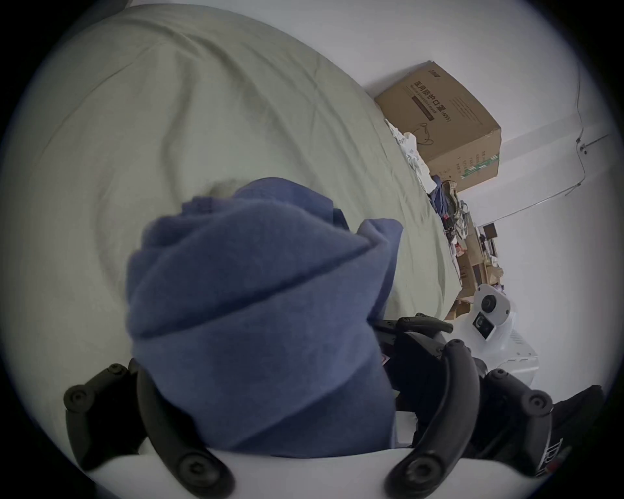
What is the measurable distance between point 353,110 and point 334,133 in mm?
219

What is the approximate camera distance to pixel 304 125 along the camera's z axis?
0.615 feet

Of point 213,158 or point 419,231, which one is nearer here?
point 213,158

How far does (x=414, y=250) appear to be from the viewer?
308 mm

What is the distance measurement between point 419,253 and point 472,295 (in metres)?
1.030

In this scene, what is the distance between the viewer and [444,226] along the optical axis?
2.726 feet

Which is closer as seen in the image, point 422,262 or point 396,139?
point 422,262

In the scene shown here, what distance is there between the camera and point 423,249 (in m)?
0.357

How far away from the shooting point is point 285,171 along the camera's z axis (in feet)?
0.478

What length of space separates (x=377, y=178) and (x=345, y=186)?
115mm

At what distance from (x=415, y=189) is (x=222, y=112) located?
55.9 cm

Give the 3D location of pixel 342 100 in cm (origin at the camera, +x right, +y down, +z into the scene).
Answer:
(7.0, -34.8, 33.4)

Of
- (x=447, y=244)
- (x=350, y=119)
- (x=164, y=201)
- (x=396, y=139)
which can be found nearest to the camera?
(x=164, y=201)

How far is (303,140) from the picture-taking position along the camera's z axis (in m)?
0.176

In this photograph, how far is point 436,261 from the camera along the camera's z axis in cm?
44.5

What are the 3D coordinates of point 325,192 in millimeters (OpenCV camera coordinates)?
(13, -57, 173)

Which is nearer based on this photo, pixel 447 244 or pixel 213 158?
pixel 213 158

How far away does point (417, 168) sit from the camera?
61.3 centimetres

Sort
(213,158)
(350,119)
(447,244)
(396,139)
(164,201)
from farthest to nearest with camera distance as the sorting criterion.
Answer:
(447,244) > (396,139) > (350,119) > (213,158) > (164,201)

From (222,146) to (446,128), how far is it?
95.1cm

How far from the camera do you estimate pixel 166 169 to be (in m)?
0.082

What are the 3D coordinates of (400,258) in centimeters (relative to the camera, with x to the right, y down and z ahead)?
(12.9, 1.1, 25.0)

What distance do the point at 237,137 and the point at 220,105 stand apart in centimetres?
4.6
